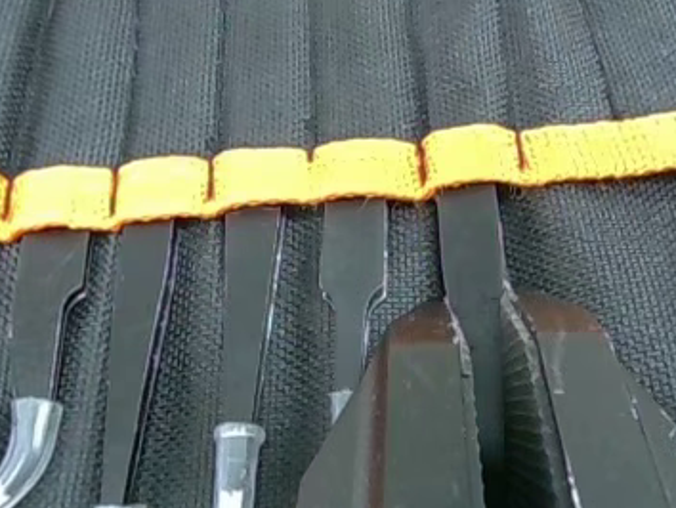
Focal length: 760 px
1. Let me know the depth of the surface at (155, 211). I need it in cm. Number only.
11.4
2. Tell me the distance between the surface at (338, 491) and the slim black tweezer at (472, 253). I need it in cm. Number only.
4.8
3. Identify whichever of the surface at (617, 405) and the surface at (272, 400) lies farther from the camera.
surface at (272, 400)
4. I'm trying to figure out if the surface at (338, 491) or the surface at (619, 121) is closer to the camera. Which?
surface at (338, 491)
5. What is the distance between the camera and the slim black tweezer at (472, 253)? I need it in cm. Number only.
10.4
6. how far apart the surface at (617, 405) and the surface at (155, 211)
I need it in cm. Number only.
7.3
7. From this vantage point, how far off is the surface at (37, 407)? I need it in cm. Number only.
10.2
